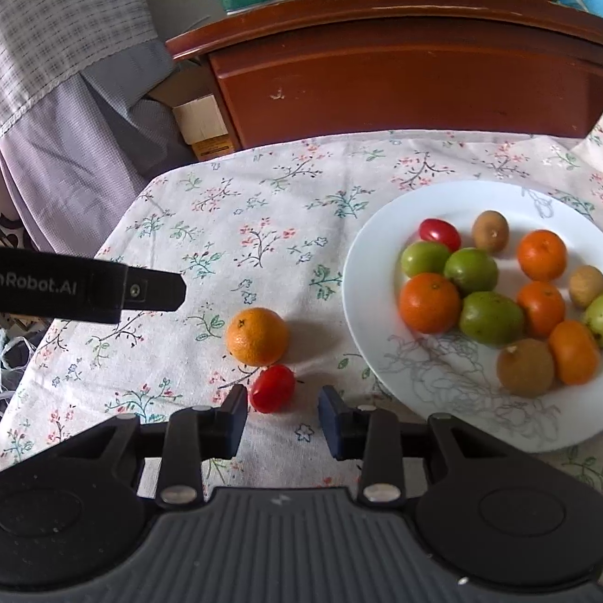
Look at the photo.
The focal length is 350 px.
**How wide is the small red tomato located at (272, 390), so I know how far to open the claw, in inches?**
I'd say 1 inch.

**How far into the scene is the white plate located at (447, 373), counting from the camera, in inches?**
Depth: 6 inches.

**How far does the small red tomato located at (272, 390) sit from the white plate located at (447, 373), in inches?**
Close to 3 inches.

